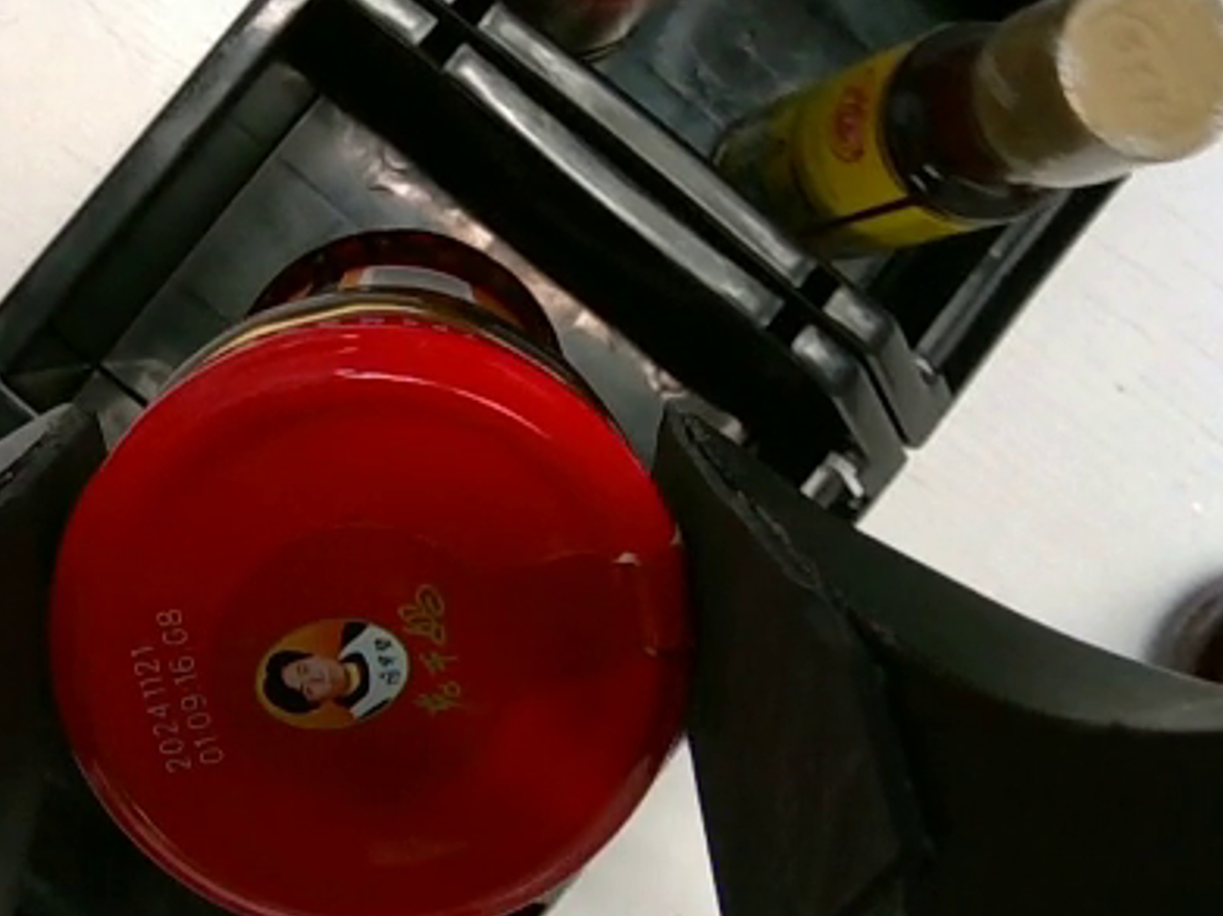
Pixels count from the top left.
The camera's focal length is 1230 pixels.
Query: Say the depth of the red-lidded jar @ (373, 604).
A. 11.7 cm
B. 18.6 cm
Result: A
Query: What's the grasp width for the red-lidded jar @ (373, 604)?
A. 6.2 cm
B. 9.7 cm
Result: A
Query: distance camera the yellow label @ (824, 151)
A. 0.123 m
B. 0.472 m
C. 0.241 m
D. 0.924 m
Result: C
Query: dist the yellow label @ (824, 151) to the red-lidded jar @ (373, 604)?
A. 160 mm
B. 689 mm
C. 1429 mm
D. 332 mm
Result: A
